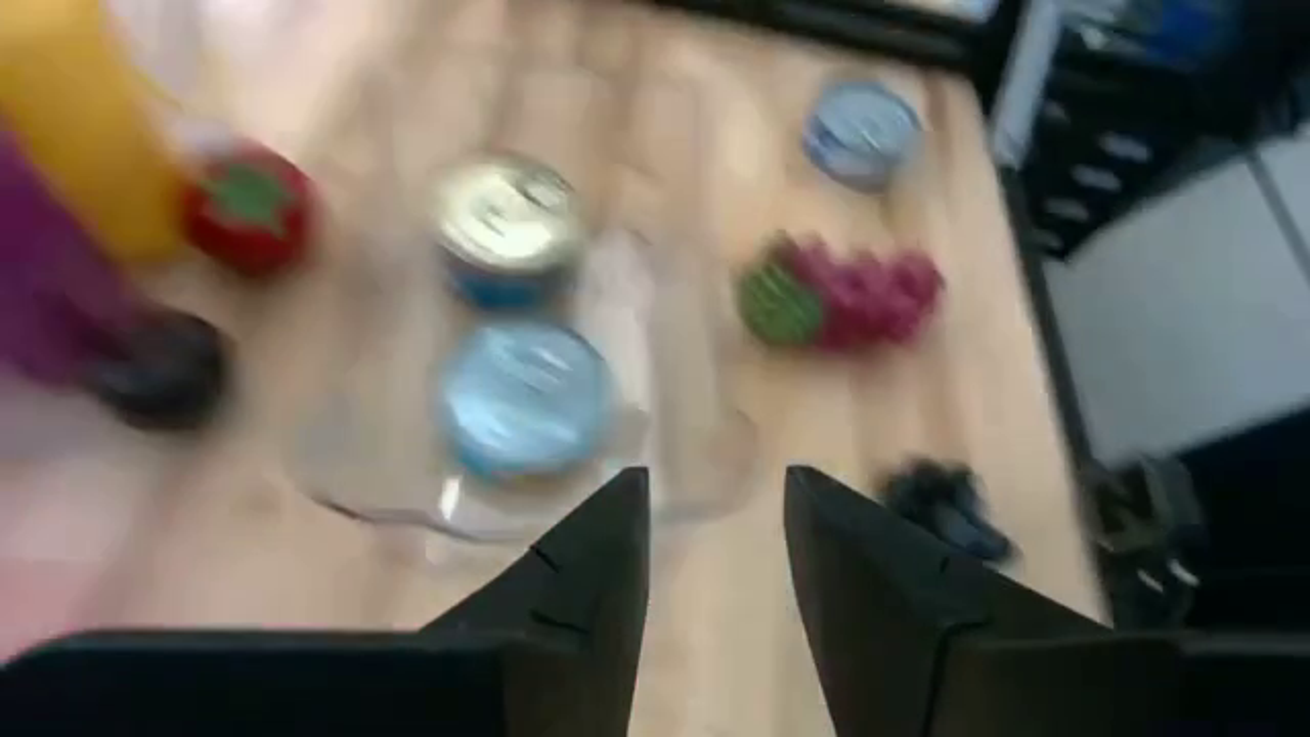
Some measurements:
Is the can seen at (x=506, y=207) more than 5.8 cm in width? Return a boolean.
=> True
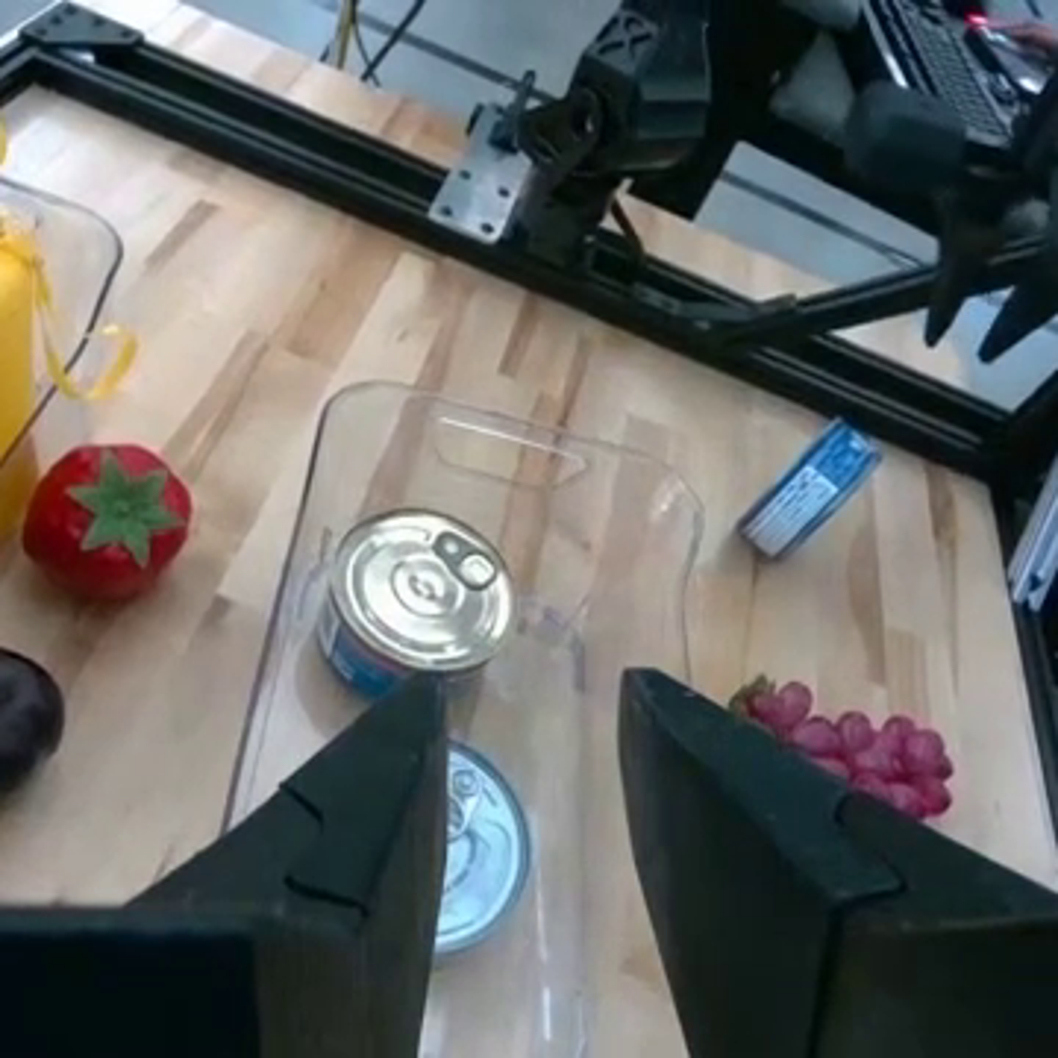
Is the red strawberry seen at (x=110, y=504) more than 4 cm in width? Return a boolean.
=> True
